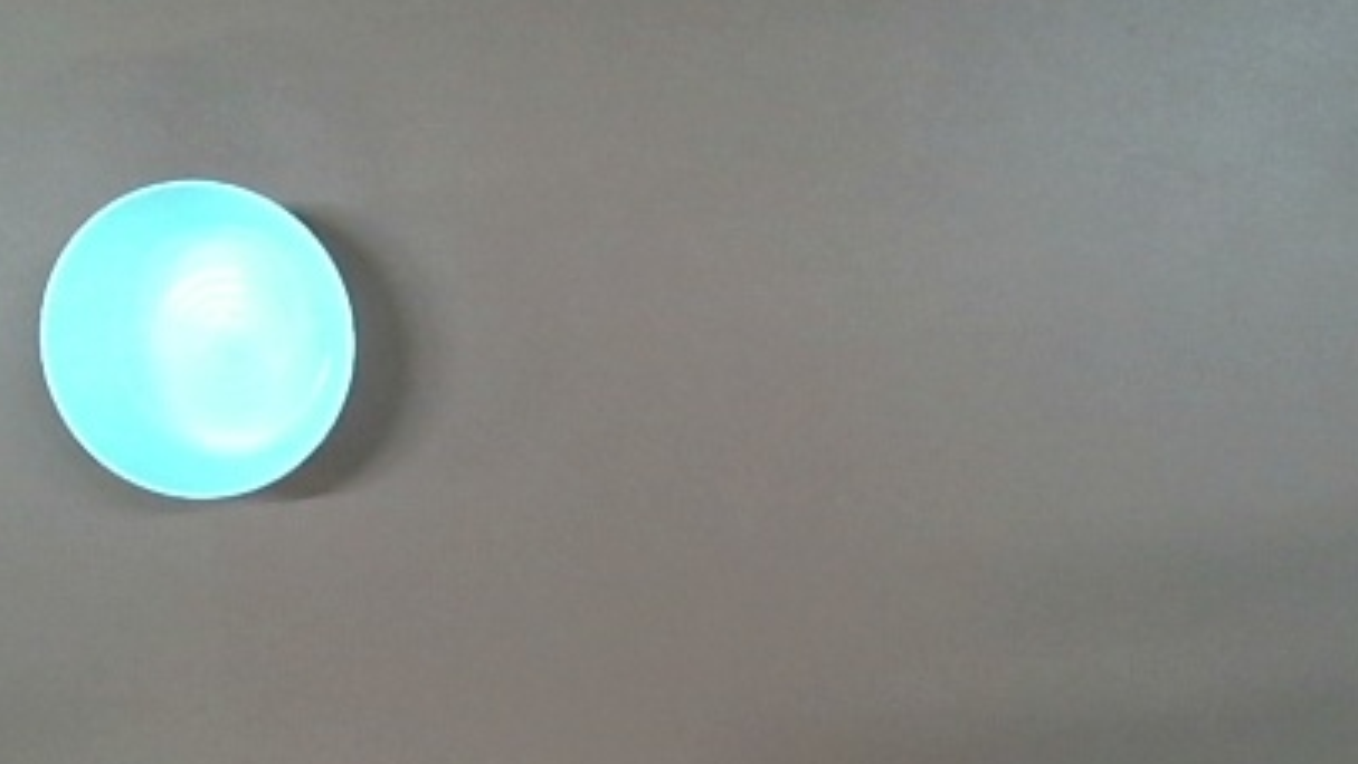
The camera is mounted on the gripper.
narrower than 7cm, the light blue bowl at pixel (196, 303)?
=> no
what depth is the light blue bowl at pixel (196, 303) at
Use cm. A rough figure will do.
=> The camera is 52cm from the light blue bowl at pixel (196, 303).
